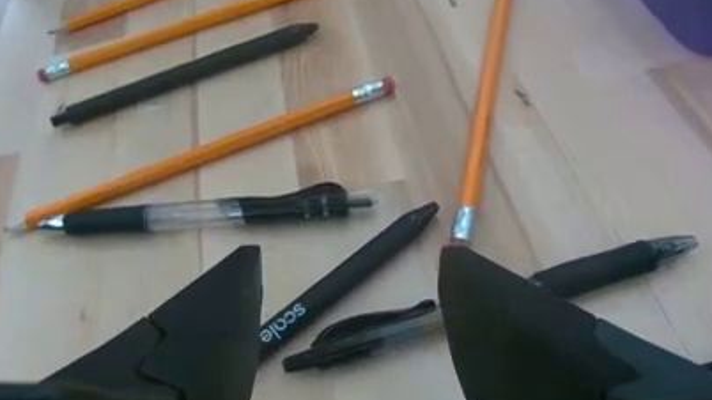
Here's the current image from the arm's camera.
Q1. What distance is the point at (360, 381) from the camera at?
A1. 0.192 meters

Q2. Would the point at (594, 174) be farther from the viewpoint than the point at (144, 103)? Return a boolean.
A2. false

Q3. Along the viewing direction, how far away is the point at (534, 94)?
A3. 0.253 meters

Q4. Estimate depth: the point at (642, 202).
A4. 0.218 meters

